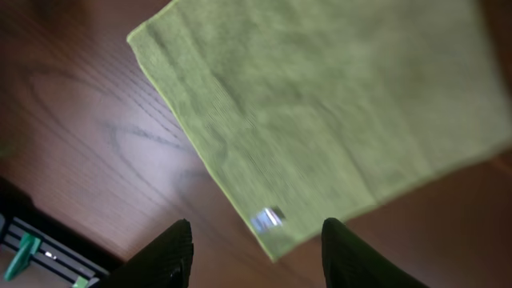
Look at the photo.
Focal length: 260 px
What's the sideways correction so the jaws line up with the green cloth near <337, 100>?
right by 0.085 m
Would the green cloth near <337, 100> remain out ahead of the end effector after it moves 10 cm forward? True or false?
true
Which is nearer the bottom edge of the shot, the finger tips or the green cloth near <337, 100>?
the finger tips
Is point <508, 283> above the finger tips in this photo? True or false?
false
